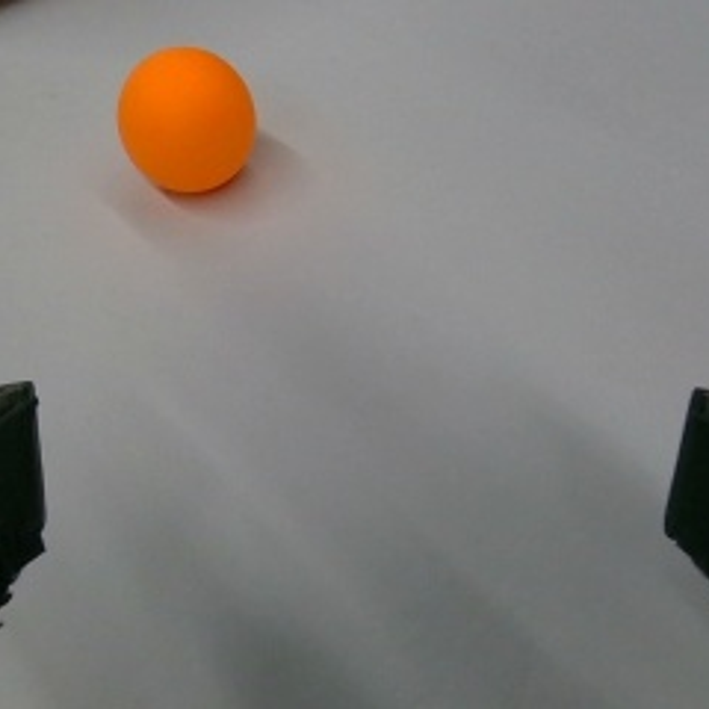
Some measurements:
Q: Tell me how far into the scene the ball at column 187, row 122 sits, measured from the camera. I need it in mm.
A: roughly 174 mm
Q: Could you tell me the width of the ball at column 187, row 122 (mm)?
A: roughly 38 mm
